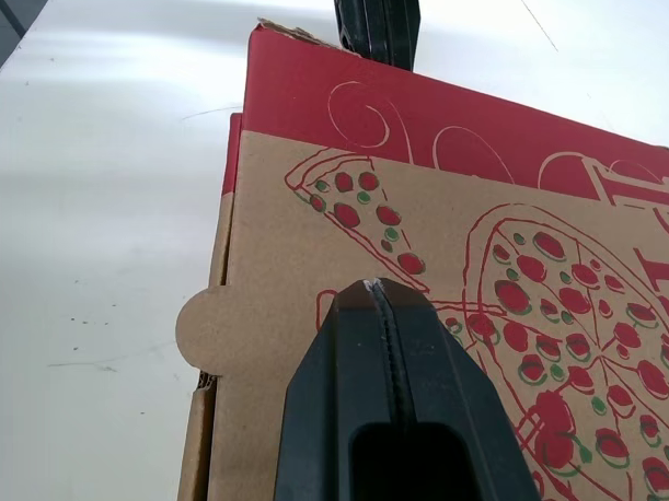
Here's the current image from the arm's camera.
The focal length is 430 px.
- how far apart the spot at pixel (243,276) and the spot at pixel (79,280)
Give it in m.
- 0.113 metres
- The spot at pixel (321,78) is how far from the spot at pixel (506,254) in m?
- 0.083 metres
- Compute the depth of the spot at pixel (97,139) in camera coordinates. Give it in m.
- 0.222 metres
